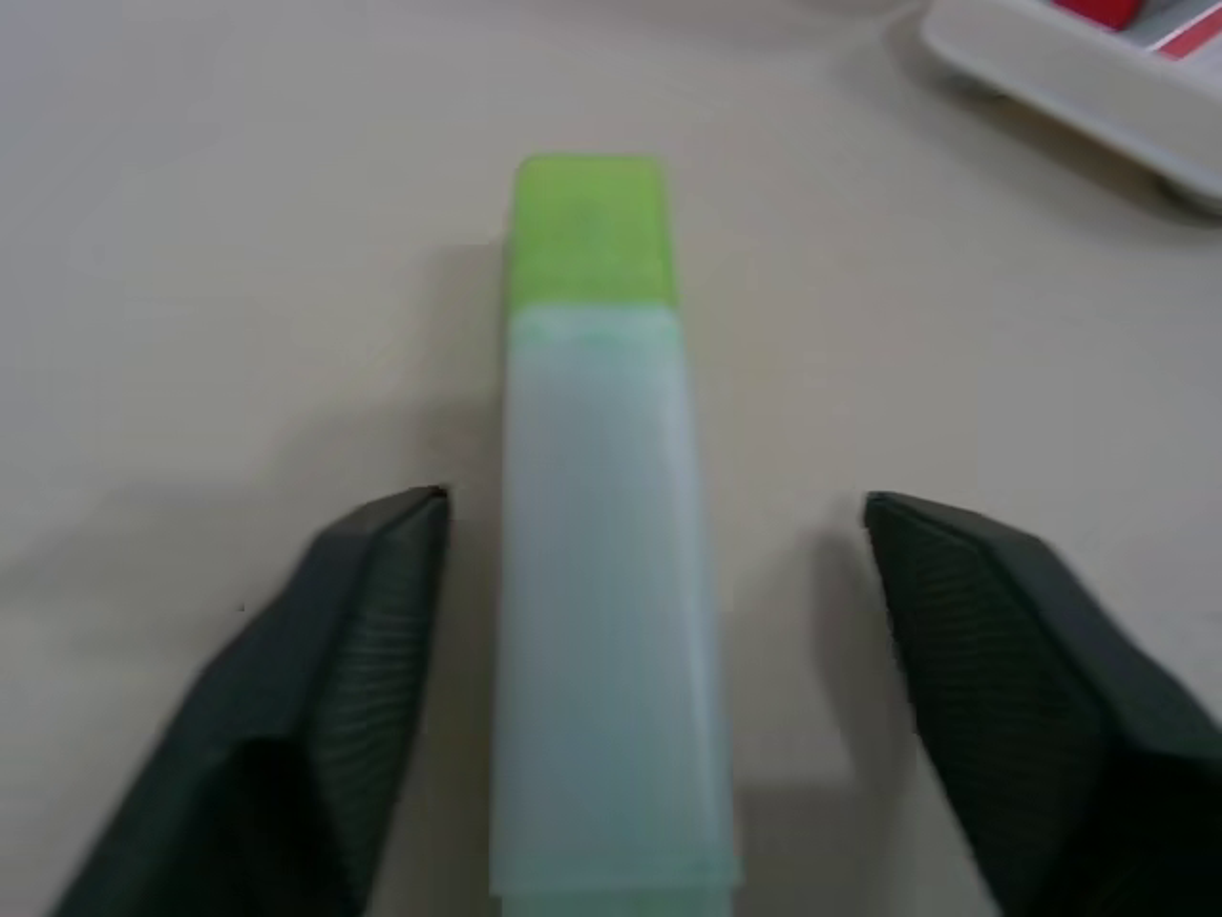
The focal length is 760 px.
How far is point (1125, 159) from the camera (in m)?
0.156
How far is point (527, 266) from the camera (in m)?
0.102
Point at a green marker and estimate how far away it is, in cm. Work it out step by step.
Location: (606, 575)
Edges: (503, 535), (707, 535)
Size in the image = 707 − 503 = 204 px
Actual size ≈ 2.3 cm
Depth = focal length × actual size / size in the image = 760 × 2.3 / 204 = 8.6 cm
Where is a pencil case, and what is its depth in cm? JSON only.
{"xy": [1070, 86], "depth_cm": 14.6}
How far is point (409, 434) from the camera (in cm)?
11.1
